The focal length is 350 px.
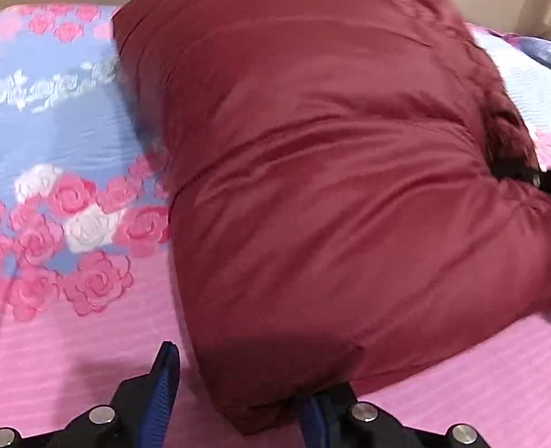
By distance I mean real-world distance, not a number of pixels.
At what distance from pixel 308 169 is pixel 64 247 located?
0.142 meters

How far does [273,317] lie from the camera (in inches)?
3.15

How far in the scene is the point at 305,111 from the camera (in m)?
0.100

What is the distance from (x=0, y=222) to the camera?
0.164 metres

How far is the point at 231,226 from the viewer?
3.68 inches

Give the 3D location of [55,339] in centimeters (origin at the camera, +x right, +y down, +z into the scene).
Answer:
(-9.5, 4.9, 12.3)

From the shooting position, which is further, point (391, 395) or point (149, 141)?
point (149, 141)

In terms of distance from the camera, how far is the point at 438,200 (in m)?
0.093

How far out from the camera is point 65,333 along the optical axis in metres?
0.126

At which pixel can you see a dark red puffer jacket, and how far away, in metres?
(334, 162), 0.093 metres

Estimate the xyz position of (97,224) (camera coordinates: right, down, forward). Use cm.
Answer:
(-9.9, -0.2, 17.6)

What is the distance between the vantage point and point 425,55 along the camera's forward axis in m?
0.135

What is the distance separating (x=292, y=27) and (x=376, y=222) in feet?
0.290

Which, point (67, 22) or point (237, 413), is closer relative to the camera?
point (237, 413)

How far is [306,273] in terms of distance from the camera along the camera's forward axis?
0.081 m

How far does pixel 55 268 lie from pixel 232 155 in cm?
11.9

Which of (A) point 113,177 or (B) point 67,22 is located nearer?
(A) point 113,177

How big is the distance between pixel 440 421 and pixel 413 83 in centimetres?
12.8
